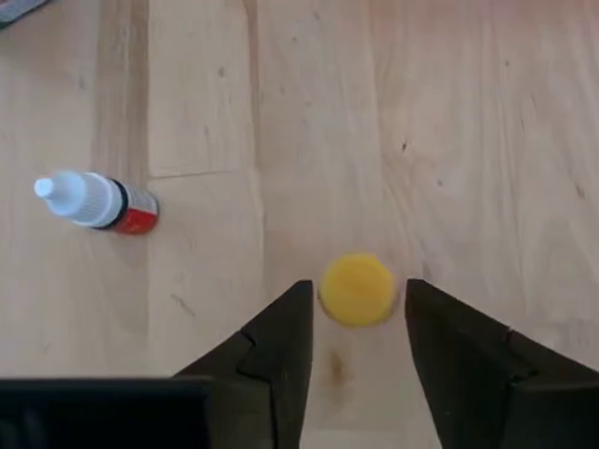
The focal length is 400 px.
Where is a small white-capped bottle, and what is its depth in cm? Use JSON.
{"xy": [87, 198], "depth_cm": 12.8}
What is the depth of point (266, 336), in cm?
7.2
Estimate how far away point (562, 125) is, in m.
0.148
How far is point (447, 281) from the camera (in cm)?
14.7
